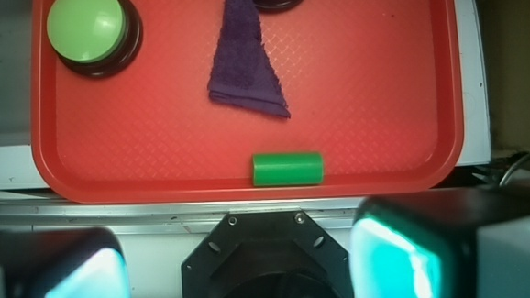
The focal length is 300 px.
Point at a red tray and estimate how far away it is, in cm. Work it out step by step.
Position in the image: (375, 78)
Edges: (32, 57), (458, 57)
Apparent size = 458 - 32 = 426 px
Real size ≈ 40.3 cm
Depth = focal length × real size / apparent size = 300 × 40.3 / 426 = 28.4 cm
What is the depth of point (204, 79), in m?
0.283
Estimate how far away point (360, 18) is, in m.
0.289
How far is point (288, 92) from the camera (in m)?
0.284
